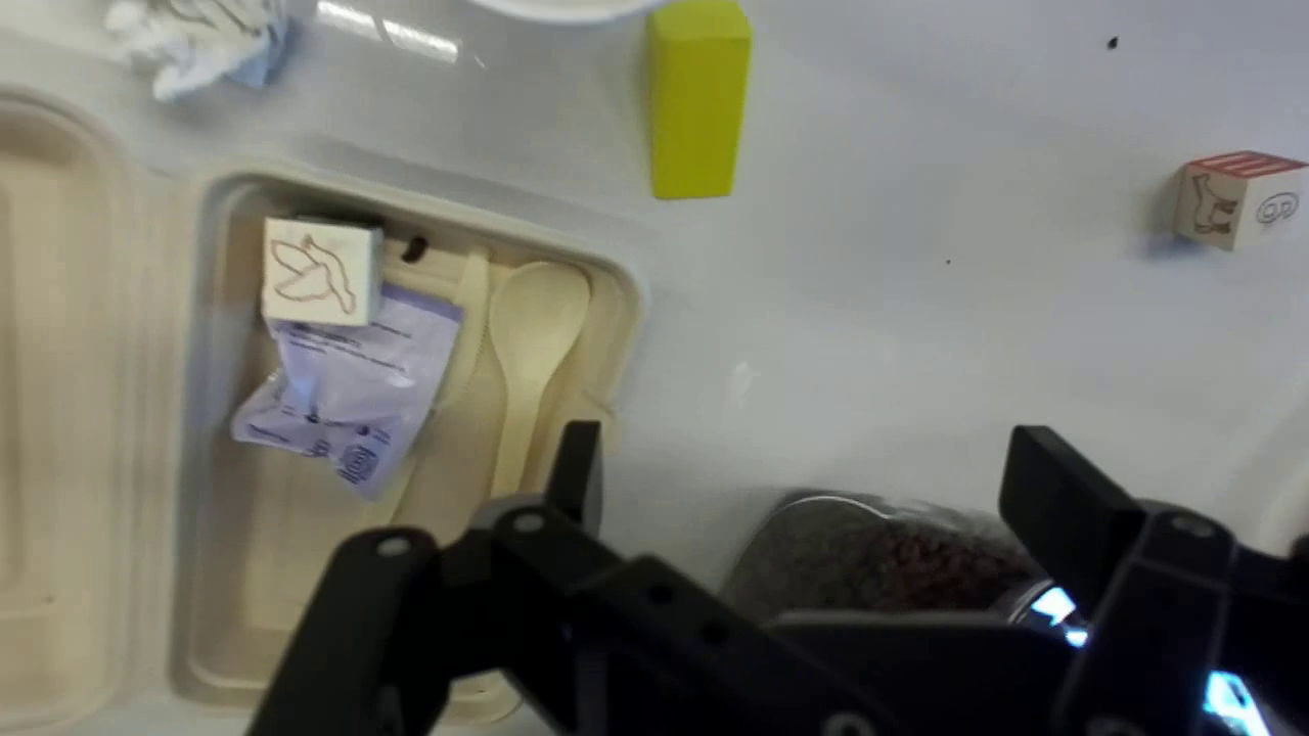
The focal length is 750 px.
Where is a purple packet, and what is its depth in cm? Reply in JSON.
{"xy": [368, 377], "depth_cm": 27.0}
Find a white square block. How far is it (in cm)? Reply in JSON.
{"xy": [321, 274], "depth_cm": 23.1}
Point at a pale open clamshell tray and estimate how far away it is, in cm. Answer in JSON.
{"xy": [301, 546], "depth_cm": 30.8}
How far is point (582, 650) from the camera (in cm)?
9.6
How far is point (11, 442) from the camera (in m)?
0.245
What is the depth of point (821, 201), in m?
0.286
